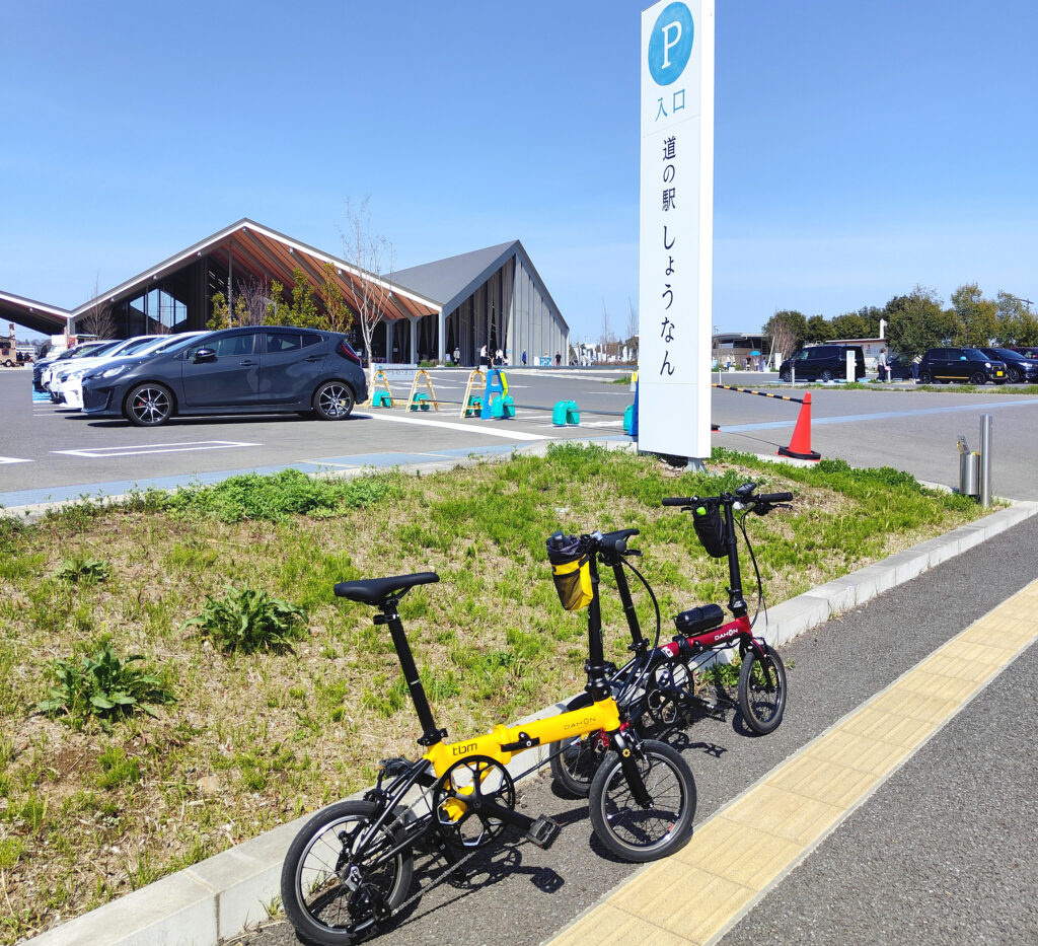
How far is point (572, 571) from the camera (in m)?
3.27
